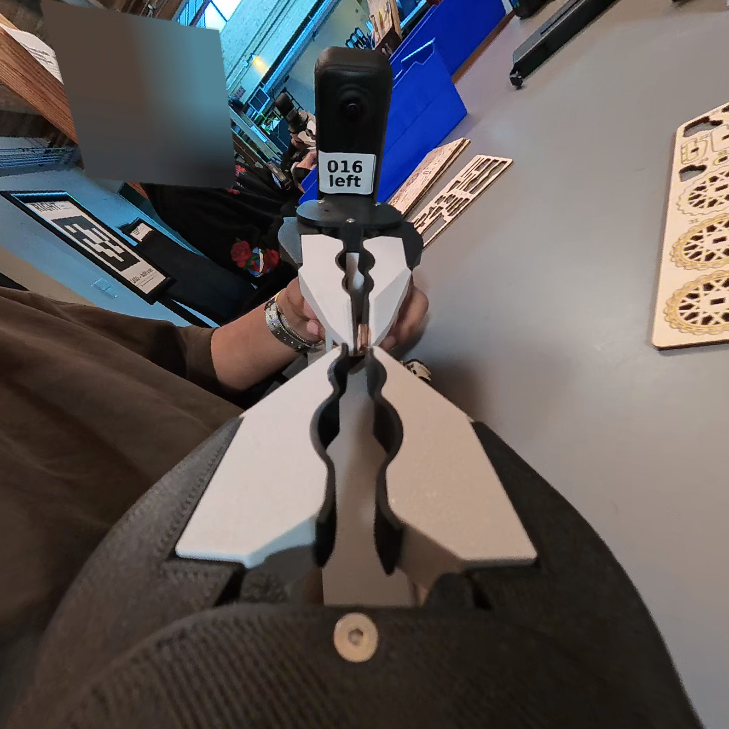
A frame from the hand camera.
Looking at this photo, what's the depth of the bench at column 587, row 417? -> 16.6 cm from the camera.
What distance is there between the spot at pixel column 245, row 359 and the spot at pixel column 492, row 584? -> I get 38.5 cm.
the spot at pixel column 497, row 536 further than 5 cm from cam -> Yes
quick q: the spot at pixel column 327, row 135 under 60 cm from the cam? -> Yes
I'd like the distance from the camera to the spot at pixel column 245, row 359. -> Its depth is about 40.9 cm.
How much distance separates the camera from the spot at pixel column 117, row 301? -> 378.0 cm.
